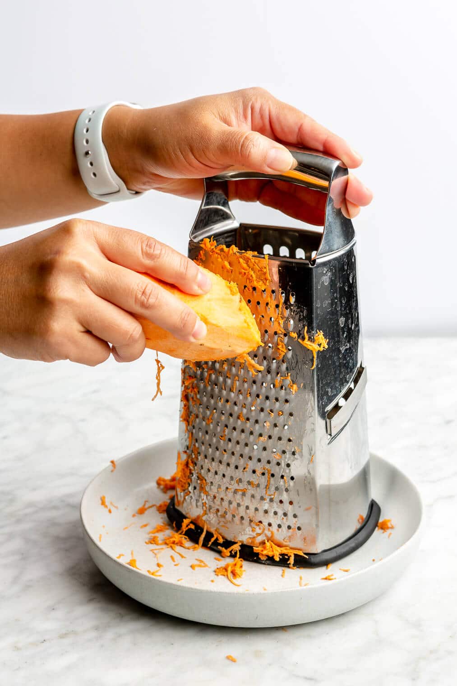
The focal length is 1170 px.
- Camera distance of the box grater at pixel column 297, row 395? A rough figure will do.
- I'd estimate 641 mm.
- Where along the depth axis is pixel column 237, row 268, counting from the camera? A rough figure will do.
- Roughly 647 mm.
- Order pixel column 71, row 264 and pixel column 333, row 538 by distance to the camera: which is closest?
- Pixel column 71, row 264 is nearer the lens.
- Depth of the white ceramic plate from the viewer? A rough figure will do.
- Roughly 636 mm from the viewpoint.
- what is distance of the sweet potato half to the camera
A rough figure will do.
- About 603 mm from the camera.
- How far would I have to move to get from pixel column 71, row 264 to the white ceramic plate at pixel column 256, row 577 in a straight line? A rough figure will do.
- Somewhere around 202 mm.
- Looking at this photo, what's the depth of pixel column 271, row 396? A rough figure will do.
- Estimated at 649 mm.
